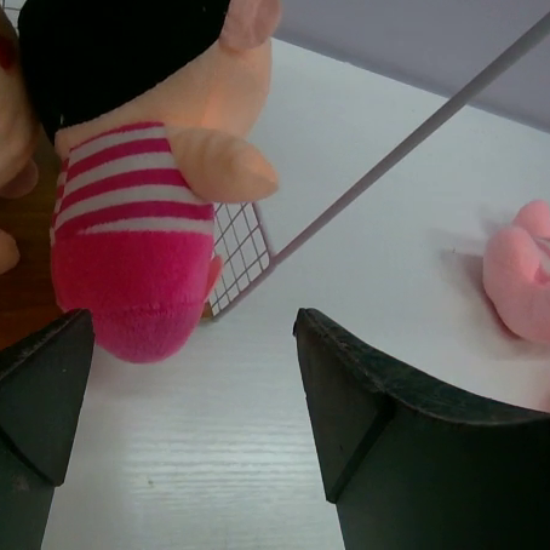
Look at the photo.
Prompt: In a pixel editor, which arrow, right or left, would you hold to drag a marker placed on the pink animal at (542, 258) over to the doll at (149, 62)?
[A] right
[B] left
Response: [B]

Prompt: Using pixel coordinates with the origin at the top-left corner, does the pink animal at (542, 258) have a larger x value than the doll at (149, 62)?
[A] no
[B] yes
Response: [B]

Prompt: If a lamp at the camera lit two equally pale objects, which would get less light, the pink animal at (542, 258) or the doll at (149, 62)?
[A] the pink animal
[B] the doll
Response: [A]

